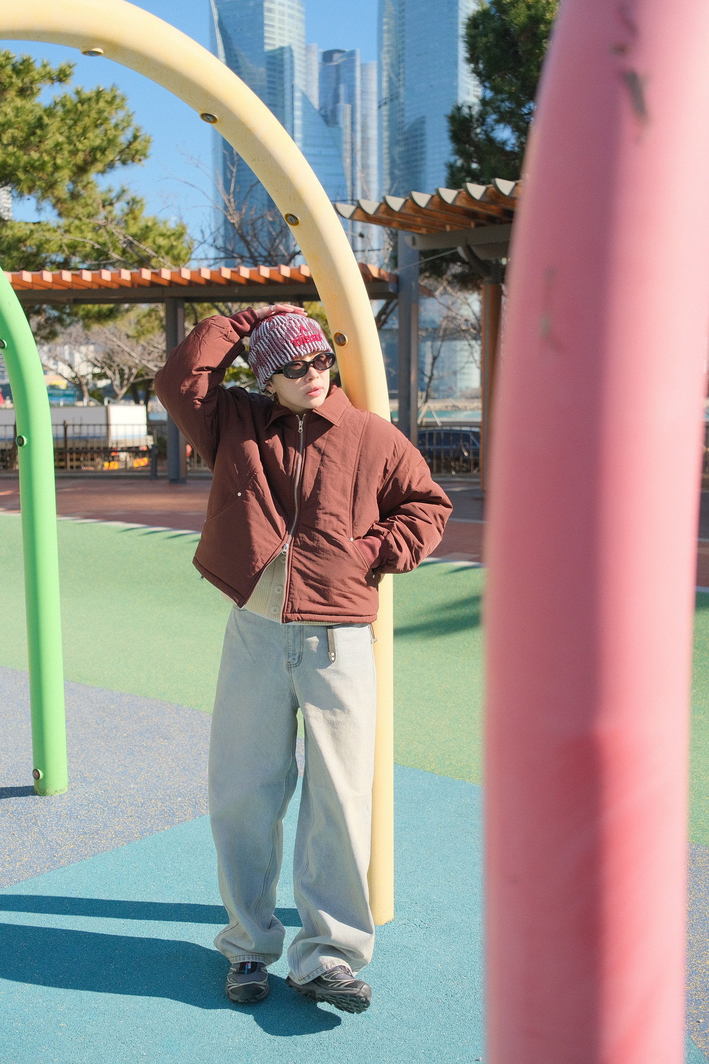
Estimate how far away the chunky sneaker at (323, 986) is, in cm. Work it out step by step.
Edge pixels: (287, 977), (369, 1005)
Physical size parallel to the image plane: about 21.7 cm
Size in pixels = sqrt((369 - 287)^2 + (1005 - 977)^2) = 87 px
Focal length: about 1150 px
Depth = focal length * physical size / size in pixels = 1150 * 21.7 / 87 = 286.8 cm
